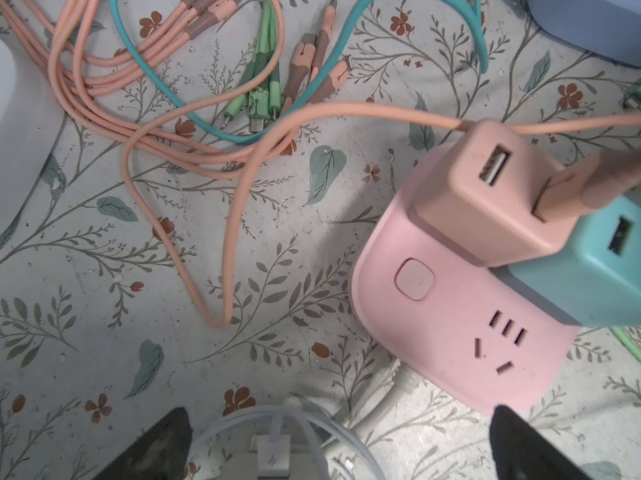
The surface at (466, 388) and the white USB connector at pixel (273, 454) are 8.5 centimeters apart.
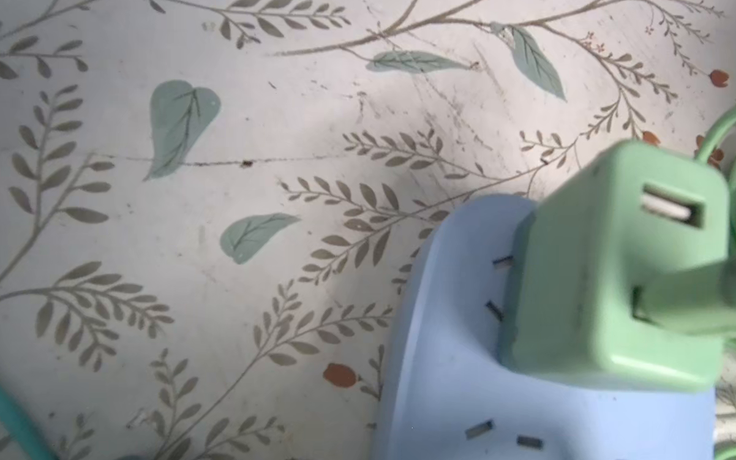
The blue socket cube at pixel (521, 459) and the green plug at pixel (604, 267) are 5.8 centimeters apart.
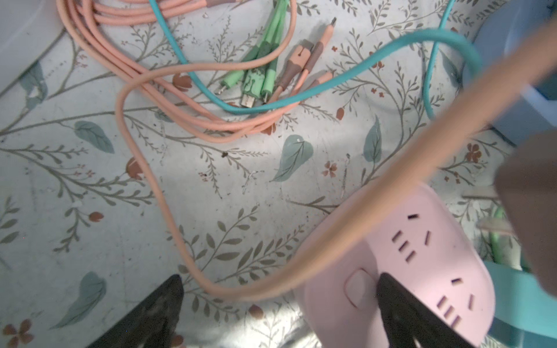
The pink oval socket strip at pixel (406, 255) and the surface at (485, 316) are 5.3 centimeters apart.
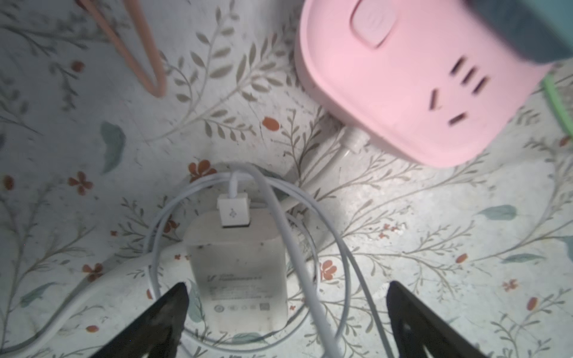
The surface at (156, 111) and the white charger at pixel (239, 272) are 8.9 centimeters apart.
